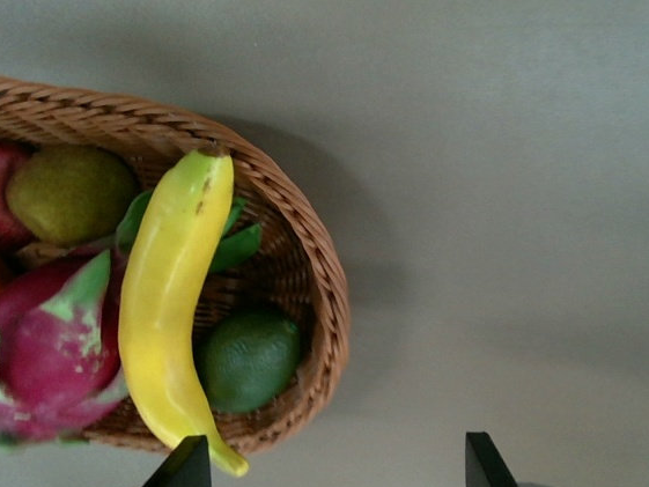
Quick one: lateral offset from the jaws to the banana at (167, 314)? 3.8 inches left.
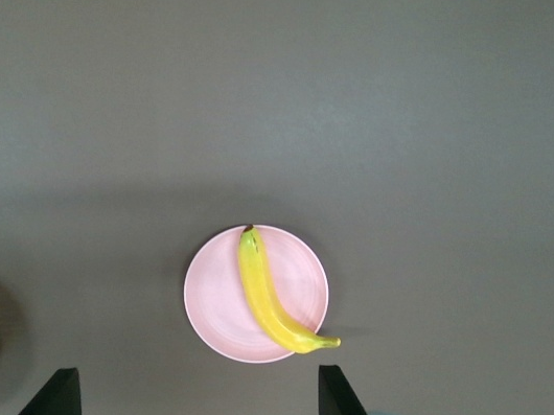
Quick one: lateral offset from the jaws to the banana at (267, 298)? 2.7 inches right.
